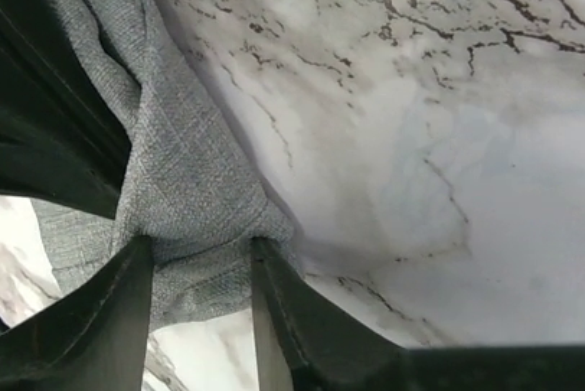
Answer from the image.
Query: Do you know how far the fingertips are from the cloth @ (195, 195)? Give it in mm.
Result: 18
